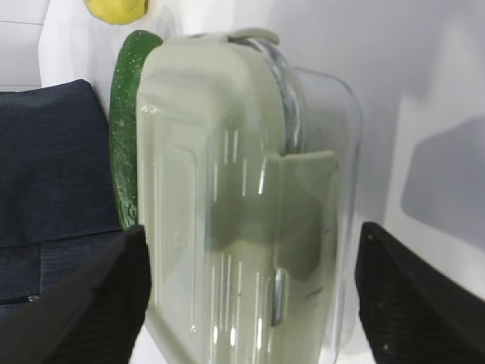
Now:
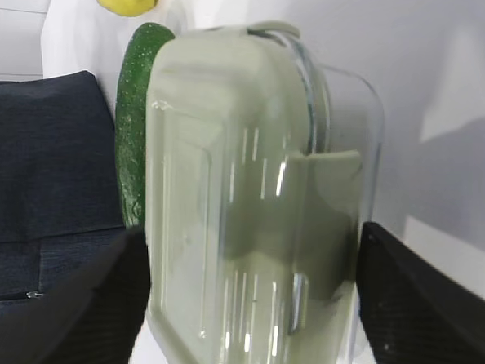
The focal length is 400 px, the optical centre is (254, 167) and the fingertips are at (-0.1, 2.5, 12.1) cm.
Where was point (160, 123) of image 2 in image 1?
[149, 127]
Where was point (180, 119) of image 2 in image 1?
[168, 123]
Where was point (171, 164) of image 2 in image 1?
[161, 166]
